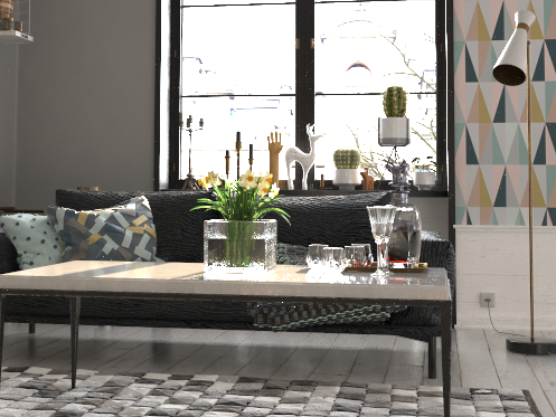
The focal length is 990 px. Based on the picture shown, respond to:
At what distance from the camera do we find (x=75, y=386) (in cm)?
391

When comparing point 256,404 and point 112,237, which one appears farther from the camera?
point 112,237

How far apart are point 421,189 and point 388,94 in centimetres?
60

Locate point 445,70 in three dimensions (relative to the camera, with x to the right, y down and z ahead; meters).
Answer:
(1.03, -0.85, 6.07)

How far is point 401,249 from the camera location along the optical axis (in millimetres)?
3506

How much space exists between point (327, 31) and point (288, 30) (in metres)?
1.50

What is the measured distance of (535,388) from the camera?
410 cm

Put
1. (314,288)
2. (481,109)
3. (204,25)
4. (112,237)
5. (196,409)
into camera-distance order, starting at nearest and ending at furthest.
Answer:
1. (314,288)
2. (196,409)
3. (112,237)
4. (481,109)
5. (204,25)

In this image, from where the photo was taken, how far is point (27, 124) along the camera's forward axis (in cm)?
630

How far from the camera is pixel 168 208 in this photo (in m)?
5.01

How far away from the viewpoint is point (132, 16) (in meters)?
6.17

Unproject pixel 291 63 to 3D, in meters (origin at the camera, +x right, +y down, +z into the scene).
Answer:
(0.51, -5.51, 37.22)

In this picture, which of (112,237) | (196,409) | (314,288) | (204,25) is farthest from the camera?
(204,25)

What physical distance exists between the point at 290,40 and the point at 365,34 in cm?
284

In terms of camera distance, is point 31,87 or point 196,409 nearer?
point 196,409

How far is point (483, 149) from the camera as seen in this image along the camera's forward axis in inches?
230

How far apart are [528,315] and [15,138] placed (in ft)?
11.0

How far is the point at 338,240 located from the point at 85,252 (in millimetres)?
1209

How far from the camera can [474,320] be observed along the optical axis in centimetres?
586

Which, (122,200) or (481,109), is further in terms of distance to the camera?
(481,109)

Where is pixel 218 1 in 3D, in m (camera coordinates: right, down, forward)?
(-2.29, -7.98, 37.63)

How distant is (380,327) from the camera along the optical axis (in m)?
4.29

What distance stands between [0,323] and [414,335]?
1.82 metres
